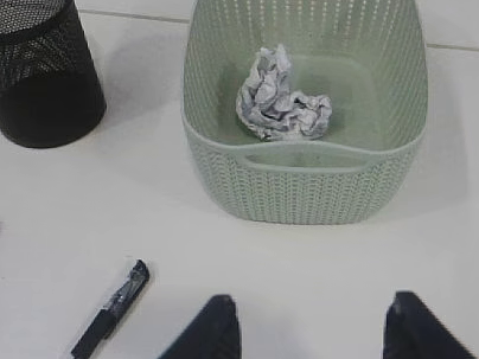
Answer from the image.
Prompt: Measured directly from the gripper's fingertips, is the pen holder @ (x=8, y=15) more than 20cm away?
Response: Yes

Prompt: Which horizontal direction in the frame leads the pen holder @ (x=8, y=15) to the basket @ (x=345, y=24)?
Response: right

